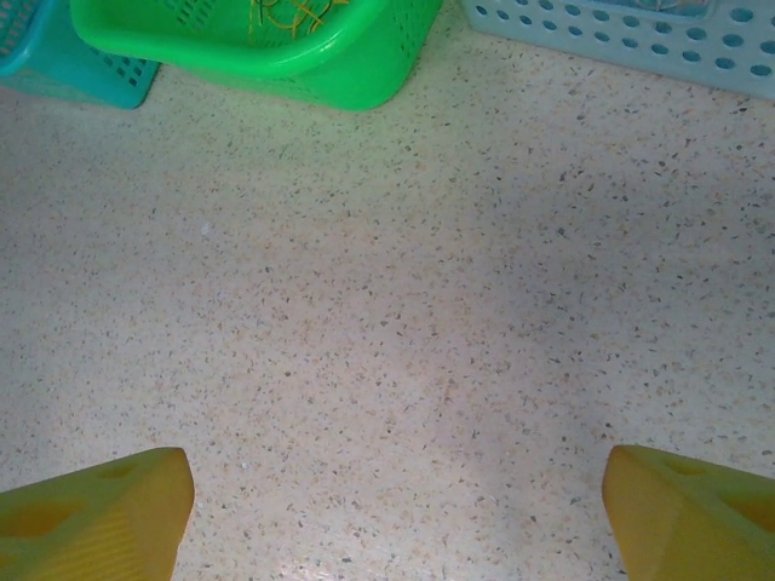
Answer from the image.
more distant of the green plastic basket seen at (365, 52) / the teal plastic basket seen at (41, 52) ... The teal plastic basket
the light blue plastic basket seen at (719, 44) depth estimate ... 20.7 centimeters
